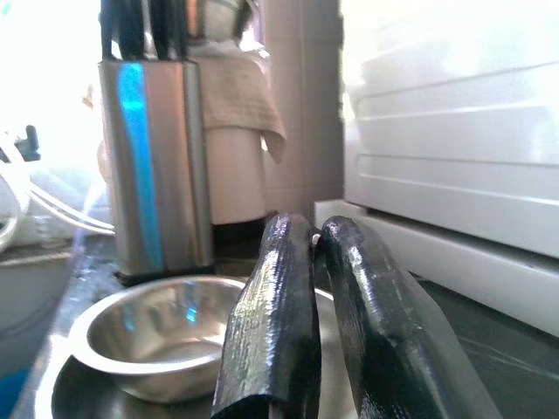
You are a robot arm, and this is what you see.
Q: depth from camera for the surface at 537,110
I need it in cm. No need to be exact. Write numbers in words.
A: thirty centimetres
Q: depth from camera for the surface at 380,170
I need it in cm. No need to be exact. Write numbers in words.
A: fifty centimetres
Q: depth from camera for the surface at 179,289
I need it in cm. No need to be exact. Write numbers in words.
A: twenty-seven centimetres
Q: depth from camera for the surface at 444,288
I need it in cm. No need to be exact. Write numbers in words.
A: thirty-five centimetres
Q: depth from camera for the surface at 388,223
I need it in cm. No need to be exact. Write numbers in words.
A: fifty centimetres
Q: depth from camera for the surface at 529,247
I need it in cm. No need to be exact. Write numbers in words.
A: thirty-two centimetres
